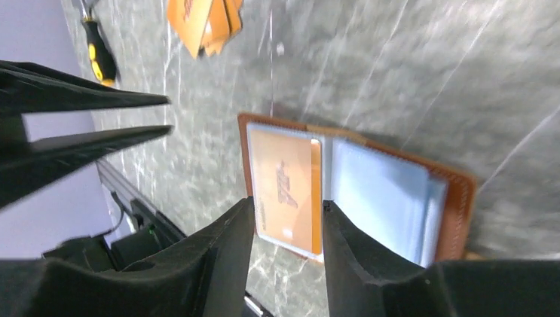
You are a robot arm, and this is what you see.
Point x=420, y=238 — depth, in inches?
Approximately 6.1in.
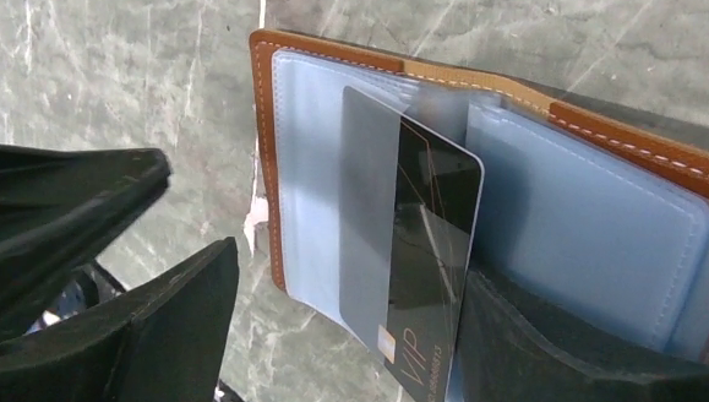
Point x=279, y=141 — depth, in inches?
Approximately 6.8in.
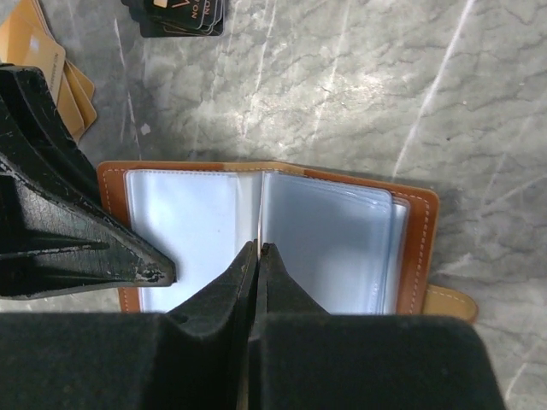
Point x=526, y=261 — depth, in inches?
Approximately 5.5in.
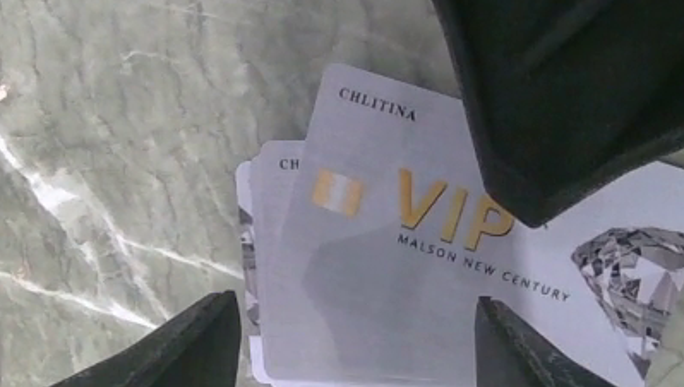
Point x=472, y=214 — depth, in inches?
Approximately 6.4in.
